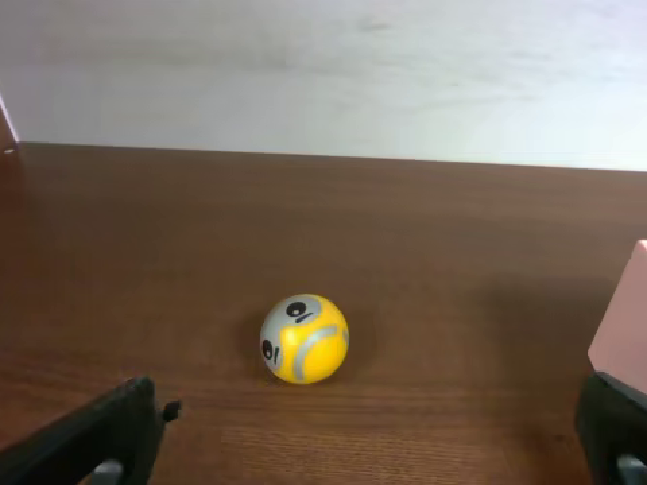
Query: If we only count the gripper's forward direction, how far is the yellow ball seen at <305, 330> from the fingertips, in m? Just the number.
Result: 0.151
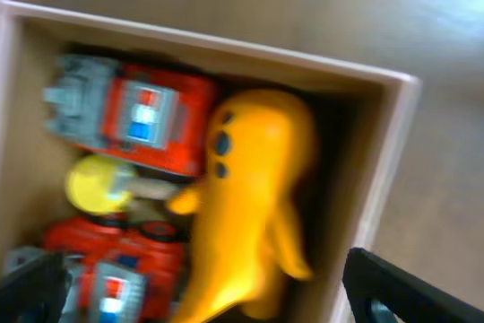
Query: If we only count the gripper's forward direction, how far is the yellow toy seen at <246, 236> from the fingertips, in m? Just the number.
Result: 0.054
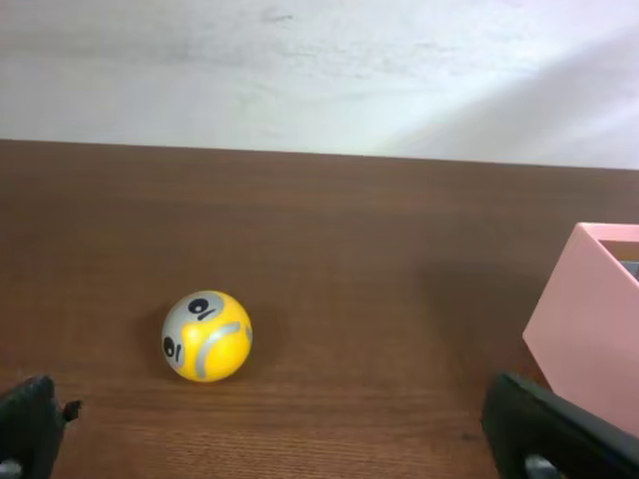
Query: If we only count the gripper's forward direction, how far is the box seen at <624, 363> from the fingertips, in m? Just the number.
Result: 0.114
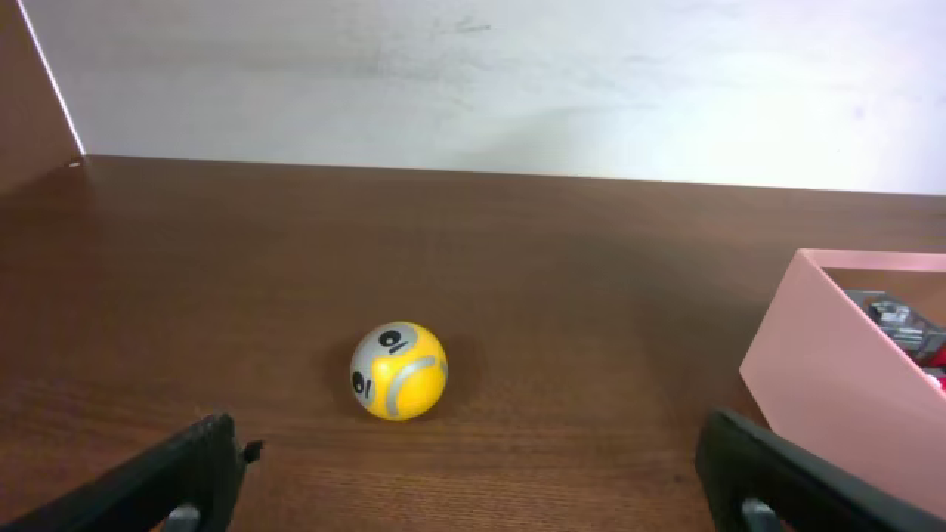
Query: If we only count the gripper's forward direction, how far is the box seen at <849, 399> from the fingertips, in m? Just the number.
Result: 0.091
